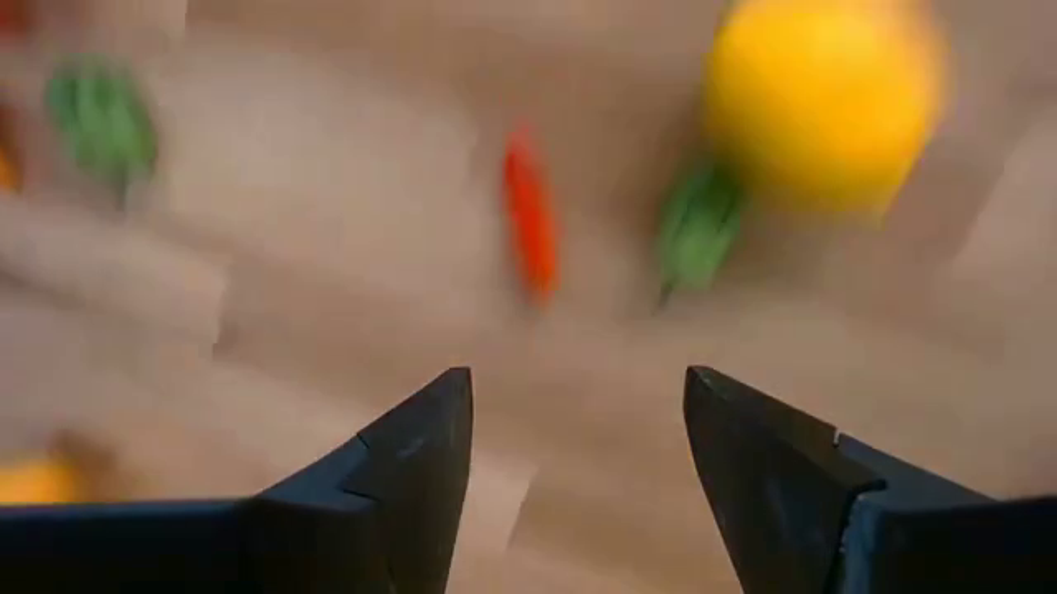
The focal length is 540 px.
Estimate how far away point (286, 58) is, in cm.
19.3
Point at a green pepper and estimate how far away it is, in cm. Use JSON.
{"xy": [699, 223], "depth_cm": 17.1}
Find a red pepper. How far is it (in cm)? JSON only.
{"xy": [529, 215], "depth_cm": 18.3}
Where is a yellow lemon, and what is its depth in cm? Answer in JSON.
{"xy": [821, 101], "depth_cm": 13.1}
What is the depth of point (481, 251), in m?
0.20
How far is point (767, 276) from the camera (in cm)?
18.5
